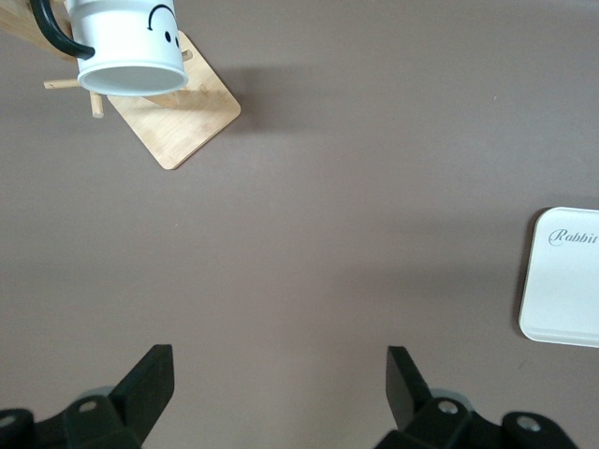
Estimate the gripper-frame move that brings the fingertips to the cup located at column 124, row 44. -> Left: 131mm, up: 197mm, forward: 138mm
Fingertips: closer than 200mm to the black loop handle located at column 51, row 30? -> No
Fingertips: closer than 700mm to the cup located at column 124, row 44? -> Yes
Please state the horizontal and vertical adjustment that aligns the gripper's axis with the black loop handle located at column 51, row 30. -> Left: 172mm, up: 196mm
